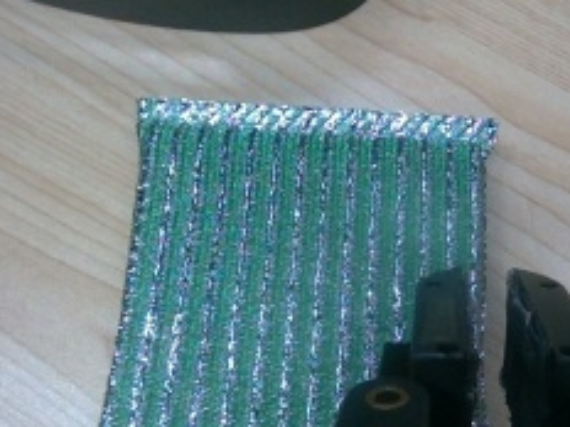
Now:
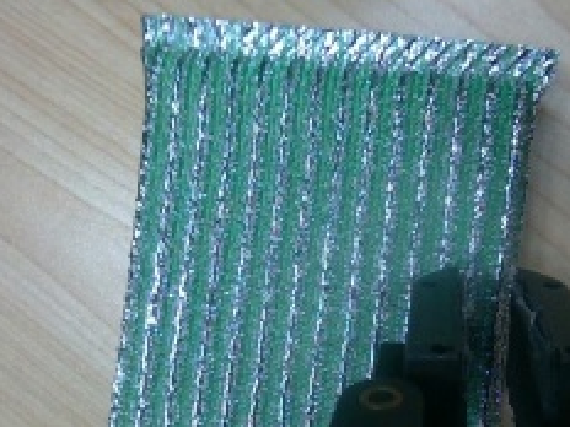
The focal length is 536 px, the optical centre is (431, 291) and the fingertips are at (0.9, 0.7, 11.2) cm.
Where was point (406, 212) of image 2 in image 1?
[387, 246]
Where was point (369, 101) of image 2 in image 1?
[348, 160]
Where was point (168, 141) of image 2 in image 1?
[163, 196]
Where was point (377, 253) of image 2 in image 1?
[364, 283]
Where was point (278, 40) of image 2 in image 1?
[265, 116]
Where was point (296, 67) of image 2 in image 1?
[282, 135]
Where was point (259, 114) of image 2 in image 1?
[250, 172]
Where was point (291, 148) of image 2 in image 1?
[280, 199]
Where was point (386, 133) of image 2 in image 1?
[365, 184]
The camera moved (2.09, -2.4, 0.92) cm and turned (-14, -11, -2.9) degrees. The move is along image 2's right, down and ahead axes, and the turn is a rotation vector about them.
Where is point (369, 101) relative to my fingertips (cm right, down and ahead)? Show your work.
Match in image 1: (348, 160)
Lens distortion: small
Without the rotation = (348, 160) rotated by (14, 11, 2.9) degrees = (460, 9)
Disparity in y = 9 - 101 = -92 px
Pixels from centre = 9 - 291 = -282 px
Depth = (focal length * move down - pixels from centre * move ahead) / disparity = (536 * (-2.4) - (-282) * 0.92) / (-92) = (-1286.4 - (-259.44)) / (-92) = -1026.96 / (-92) = 11.2 cm
Right of the camera = (x - centre x) * depth / focal length = (369 - 431) * 11.2 / 536 = -1.3 cm
Down from the camera = (y - centre y) * depth / focal length = (101 - 291) * 11.2 / 536 = -4.0 cm
From the fingertips = (right, down, depth) - fingertips = (-1.3, -4.0, 11.2) - (0.9, 0.7, 11.2) = (-2.2, -4.7, 0.0) cm
Between the fingers? no
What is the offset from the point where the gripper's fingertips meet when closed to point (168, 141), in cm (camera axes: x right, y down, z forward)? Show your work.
Match in image 1: (163, 196)
Lens distortion: small
Without the rotation = (163, 196) rotated by (14, 11, 2.9) degrees = (275, 53)
Disparity in x = 275 - 168 = 107 px
Pixels from centre = 275 - 431 = -156 px
Depth = (focal length * move right - pixels from centre * move ahead) / disparity = (536 * 2.09 - (-156) * 0.92) / 107 = (1120.24 - (-143.52)) / 107 = 1263.76 / 107 = 11.8 cm
Right of the camera = (x - centre x) * depth / focal length = (168 - 431) * 11.8 / 536 = -5.8 cm
Down from the camera = (y - centre y) * depth / focal length = (141 - 291) * 11.8 / 536 = -3.3 cm
From the fingertips = (right, down, depth) - fingertips = (-5.8, -3.3, 11.8) - (0.9, 0.7, 11.2) = (-6.7, -4.0, 0.6) cm
Between the fingers? no
